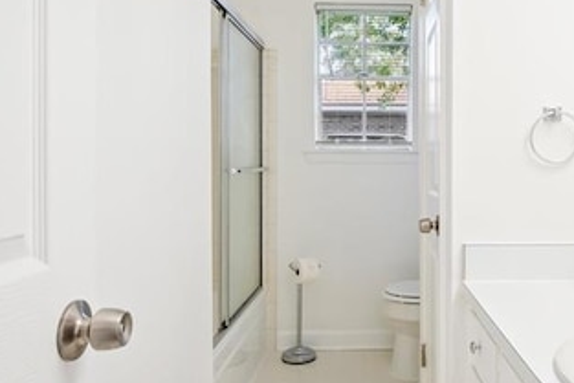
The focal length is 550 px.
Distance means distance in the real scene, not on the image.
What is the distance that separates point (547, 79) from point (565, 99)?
0.25 feet

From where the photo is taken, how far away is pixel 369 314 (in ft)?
10.9

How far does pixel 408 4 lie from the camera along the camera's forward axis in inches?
126

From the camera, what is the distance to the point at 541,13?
1.39 m

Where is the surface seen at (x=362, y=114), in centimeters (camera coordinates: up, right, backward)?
(48, 48, -336)

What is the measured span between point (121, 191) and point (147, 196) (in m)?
0.12

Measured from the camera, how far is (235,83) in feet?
9.00

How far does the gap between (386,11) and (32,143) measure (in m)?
2.97

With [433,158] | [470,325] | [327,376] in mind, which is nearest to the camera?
[470,325]

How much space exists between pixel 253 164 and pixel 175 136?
177 centimetres

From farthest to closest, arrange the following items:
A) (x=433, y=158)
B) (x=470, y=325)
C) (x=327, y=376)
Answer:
(x=327, y=376)
(x=433, y=158)
(x=470, y=325)

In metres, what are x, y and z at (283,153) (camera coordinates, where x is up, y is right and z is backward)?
(0.24, 0.00, -3.33)

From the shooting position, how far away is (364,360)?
3144 mm

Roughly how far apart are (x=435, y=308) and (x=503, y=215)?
0.54 metres

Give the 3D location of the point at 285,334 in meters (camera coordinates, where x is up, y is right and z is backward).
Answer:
(-0.85, 0.02, -3.38)

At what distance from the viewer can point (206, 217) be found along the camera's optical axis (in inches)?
64.0

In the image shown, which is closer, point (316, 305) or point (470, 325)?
point (470, 325)

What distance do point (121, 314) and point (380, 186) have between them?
8.75 feet

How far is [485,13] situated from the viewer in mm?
1418

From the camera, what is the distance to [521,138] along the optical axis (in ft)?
4.67

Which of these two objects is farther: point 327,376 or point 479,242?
point 327,376

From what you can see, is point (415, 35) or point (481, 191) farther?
point (415, 35)

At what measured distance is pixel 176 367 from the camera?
4.67 feet
